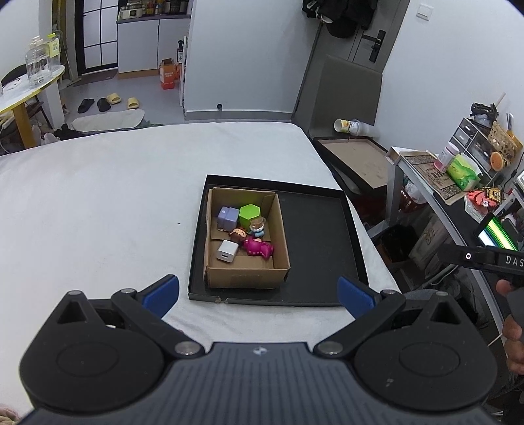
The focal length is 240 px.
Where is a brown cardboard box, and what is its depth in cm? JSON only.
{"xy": [280, 229], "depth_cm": 48.2}
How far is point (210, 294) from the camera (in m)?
0.447
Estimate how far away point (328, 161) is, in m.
0.867
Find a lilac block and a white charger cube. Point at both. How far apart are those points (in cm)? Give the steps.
Lilac block: pixel (228, 218), depth ≈ 51.4 cm
White charger cube: pixel (225, 253), depth ≈ 47.6 cm
Difference in the image plane ≈ 7.1 cm
Depth difference = 51.4 - 47.6 = 3.8 cm
Straight-line distance = √(difference in the image plane² + depth difference²) = √(7.1² + 3.8²) = 8.1 cm
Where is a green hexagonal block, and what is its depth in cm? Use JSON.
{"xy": [250, 213], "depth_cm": 51.9}
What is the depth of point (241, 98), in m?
1.691
